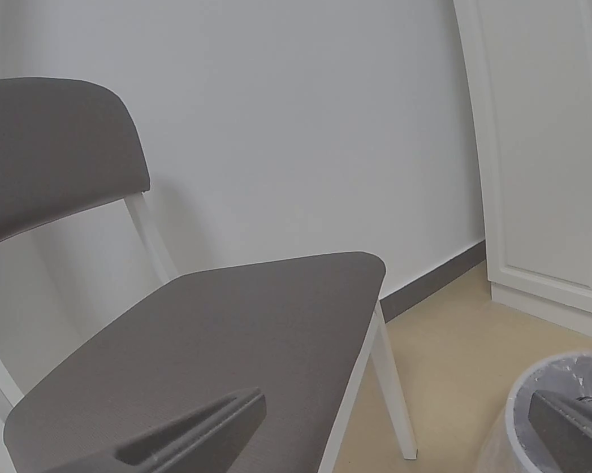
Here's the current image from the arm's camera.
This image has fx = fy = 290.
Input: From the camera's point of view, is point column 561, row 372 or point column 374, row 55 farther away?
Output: point column 374, row 55
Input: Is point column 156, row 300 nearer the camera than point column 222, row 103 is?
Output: yes
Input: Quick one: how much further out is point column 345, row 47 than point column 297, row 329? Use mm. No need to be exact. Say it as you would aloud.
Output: four hundred sixty-seven millimetres
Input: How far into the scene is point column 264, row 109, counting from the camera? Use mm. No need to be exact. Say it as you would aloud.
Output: six hundred eighty-one millimetres
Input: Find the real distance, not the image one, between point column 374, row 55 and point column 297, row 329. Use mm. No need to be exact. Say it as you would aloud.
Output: seven hundred ninety-five millimetres
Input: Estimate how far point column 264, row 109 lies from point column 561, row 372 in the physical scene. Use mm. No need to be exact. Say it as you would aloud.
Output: seven hundred seventy-eight millimetres
